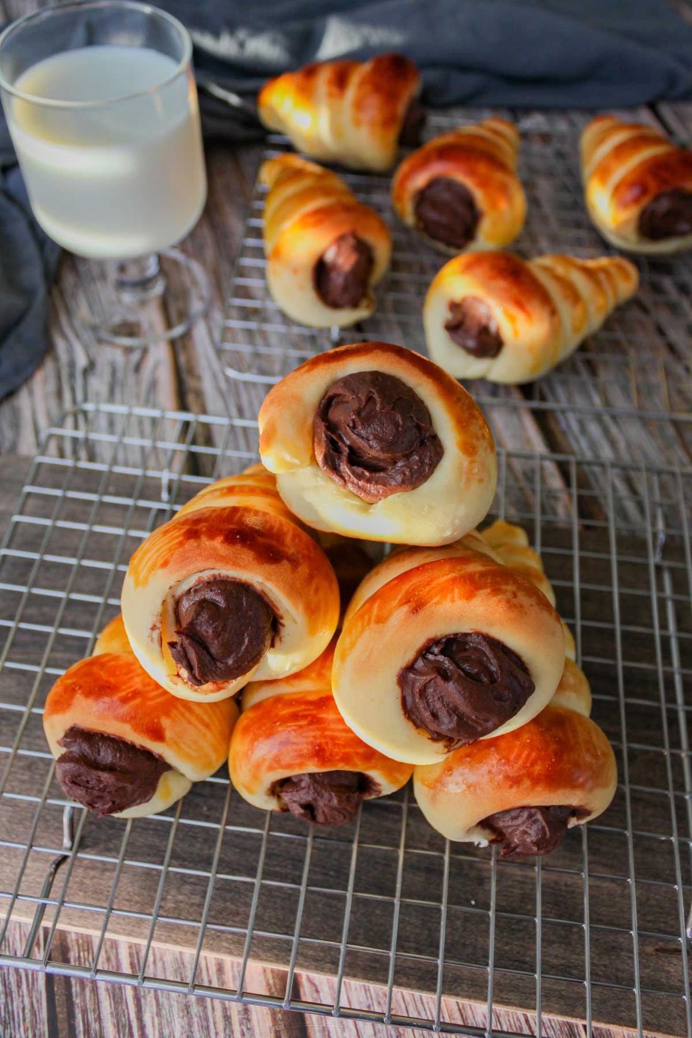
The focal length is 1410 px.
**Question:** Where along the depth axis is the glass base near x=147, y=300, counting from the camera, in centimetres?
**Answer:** 61.4 cm

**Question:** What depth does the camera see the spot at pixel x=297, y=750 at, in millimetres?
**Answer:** 387 mm

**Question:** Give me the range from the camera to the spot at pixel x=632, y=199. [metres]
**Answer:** 0.585 m

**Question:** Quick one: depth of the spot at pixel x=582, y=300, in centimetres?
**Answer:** 54.9 cm

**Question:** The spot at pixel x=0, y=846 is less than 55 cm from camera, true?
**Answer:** yes

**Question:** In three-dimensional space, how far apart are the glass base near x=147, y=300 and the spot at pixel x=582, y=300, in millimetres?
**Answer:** 191 mm

